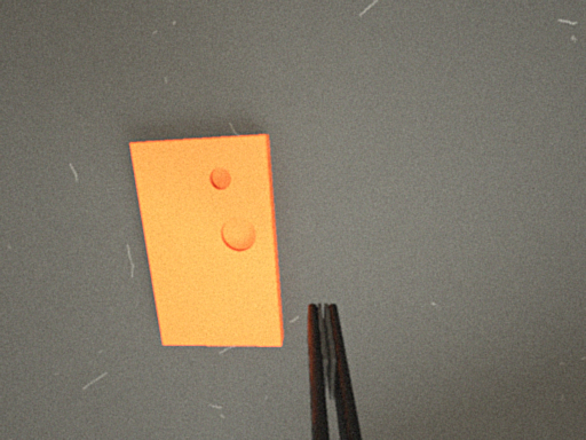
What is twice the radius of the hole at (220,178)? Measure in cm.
1.0
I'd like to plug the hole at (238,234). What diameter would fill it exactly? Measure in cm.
1.7
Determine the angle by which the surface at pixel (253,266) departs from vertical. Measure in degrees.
90
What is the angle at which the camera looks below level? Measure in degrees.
75
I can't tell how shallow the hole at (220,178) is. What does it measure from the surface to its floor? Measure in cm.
0.4
